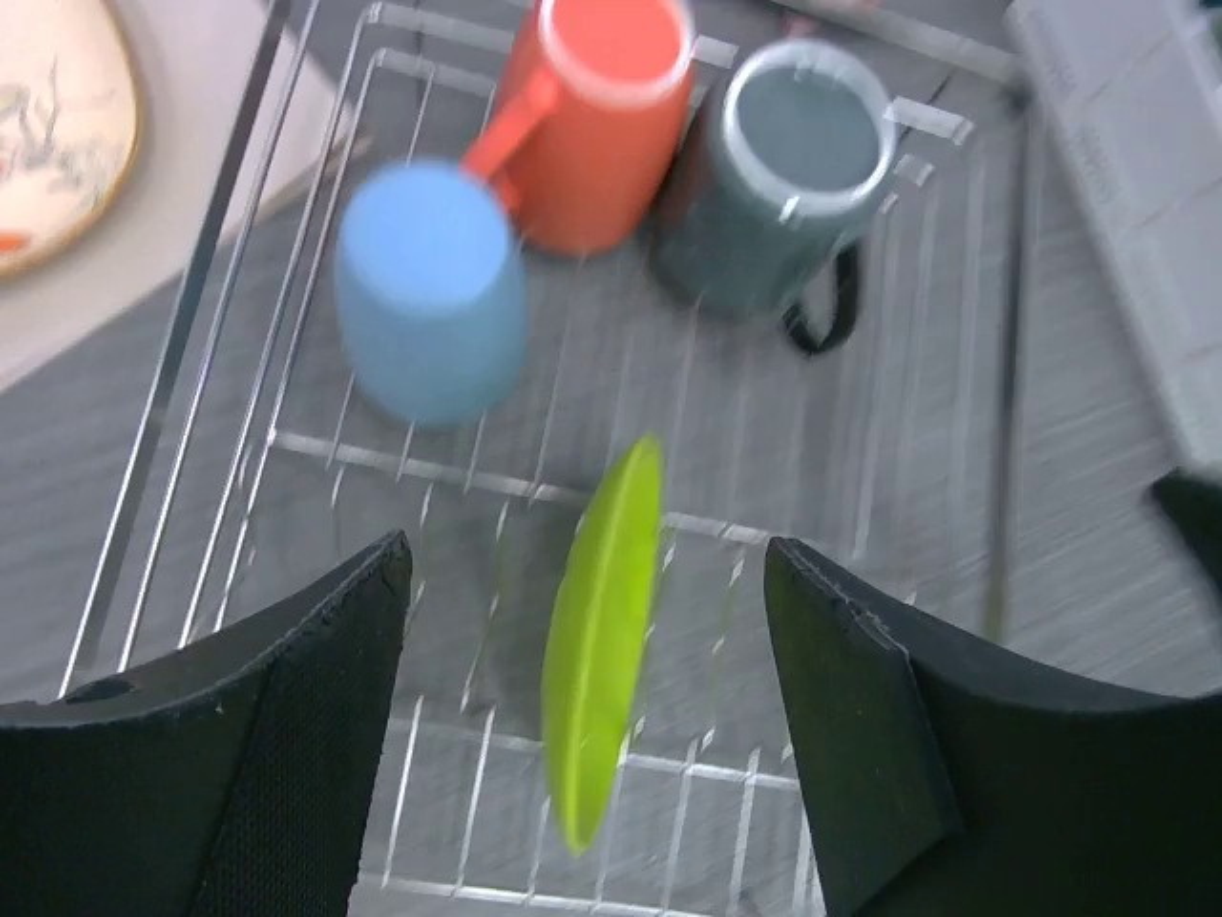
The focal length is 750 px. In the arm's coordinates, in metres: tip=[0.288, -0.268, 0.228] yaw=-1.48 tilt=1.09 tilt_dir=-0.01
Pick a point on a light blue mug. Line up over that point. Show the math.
Light blue mug: pixel (430, 281)
Spot straight below the gripper: (516, 590)
Offset right in the picture ≈ -0.039 m
Offset up in the picture ≈ 0.091 m
Picture right, in the arm's axes = (cos(yaw), sin(yaw)) = (cos(-1.48), sin(-1.48)) = (0.091, -0.996)
Picture up, in the arm's axes = (-sin(yaw), cos(yaw)) = (0.996, 0.091)
Move = offset right * picture right + offset up * picture up = -0.039 * (0.091, -0.996) + 0.091 * (0.996, 0.091) = (0.087, 0.047) m
Goal = tip + move = (0.288, -0.268) + (0.087, 0.047) = (0.375, -0.221) m
Distance to move = sqrt(0.087^2 + 0.047^2) = 0.099 m
Lined up already (within 0.02 m)? 0.099 >= 0.02, so no
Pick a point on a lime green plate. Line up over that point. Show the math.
Lime green plate: pixel (600, 616)
Spot straight below the gripper: (516, 590)
Offset right in the picture ≈ 0.018 m
Offset up in the picture ≈ -0.012 m
Picture right, in the arm's axes = (cos(yaw), sin(yaw)) = (cos(-1.48), sin(-1.48)) = (0.091, -0.996)
Picture up, in the arm's axes = (-sin(yaw), cos(yaw)) = (0.996, 0.091)
Move = offset right * picture right + offset up * picture up = 0.018 * (0.091, -0.996) + (-0.012) * (0.996, 0.091) = (-0.010, -0.019) m
Goal = tip + move = (0.288, -0.268) + (-0.010, -0.019) = (0.278, -0.287) m
Distance to move = sqrt((-0.010)^2 + (-0.019)^2) = 0.021 m
Lined up already (within 0.02 m)? 0.021 >= 0.02, so no
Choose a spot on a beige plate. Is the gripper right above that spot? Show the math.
Beige plate: pixel (69, 100)
Spot straight below the gripper: (516, 590)
Offset right in the picture ≈ -0.209 m
Offset up in the picture ≈ 0.218 m
Picture right, in the arm's axes = (cos(yaw), sin(yaw)) = (cos(-1.48), sin(-1.48)) = (0.091, -0.996)
Picture up, in the arm's axes = (-sin(yaw), cos(yaw)) = (0.996, 0.091)
Move = offset right * picture right + offset up * picture up = -0.209 * (0.091, -0.996) + 0.218 * (0.996, 0.091) = (0.198, 0.228) m
Goal = tip + move = (0.288, -0.268) + (0.198, 0.228) = (0.486, -0.040) m
Distance to move = sqrt(0.198^2 + 0.228^2) = 0.302 m
Lined up (within 0.02 m)? 0.302 >= 0.02, so no
